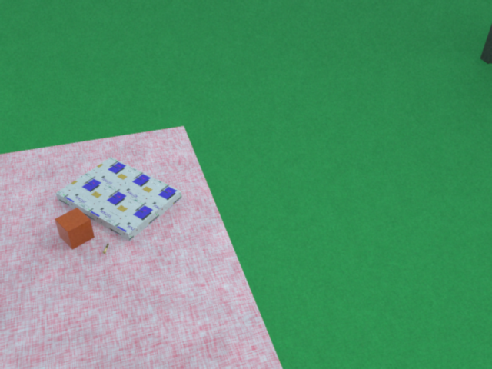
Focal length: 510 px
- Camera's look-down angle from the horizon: 39°
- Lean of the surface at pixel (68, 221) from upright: 90°
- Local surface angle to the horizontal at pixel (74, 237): 90°
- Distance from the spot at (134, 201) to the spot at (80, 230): 132 mm
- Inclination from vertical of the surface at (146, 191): 90°
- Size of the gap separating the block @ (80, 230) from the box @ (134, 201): 22 mm
